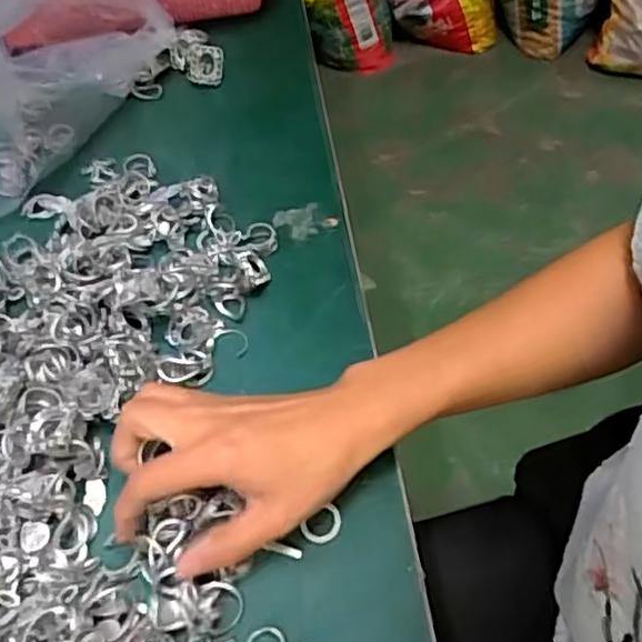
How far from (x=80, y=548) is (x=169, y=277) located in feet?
0.520

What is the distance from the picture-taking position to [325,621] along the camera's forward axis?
365 millimetres

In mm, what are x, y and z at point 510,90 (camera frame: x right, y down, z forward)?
(504, -615, 1823)

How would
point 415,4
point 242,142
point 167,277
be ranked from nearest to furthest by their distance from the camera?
point 167,277 < point 242,142 < point 415,4

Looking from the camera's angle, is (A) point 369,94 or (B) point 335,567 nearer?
(B) point 335,567

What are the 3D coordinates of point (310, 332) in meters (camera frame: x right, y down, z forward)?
(-0.006, 0.006, 0.464)

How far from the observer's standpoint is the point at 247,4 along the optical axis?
0.644 meters

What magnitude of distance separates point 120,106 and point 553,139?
126.5 cm

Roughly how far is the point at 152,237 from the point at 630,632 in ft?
1.212

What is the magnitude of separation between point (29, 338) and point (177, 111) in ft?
0.771

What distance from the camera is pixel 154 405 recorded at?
1.211ft

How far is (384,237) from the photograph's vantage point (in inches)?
56.87

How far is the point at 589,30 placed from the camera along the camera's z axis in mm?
1803

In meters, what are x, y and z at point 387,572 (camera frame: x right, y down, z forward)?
(0.034, 0.126, 0.375)

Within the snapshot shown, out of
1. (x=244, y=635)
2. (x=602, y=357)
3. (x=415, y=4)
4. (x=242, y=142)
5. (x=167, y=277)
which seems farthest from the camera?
(x=415, y=4)

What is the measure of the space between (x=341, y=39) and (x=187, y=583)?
1.606 metres

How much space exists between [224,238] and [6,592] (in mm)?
246

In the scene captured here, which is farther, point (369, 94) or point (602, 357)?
point (369, 94)

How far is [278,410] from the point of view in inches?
14.55

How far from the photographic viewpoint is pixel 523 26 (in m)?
1.769

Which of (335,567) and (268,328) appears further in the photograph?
(268,328)

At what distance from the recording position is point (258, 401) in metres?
0.376

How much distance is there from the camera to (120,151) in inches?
21.91
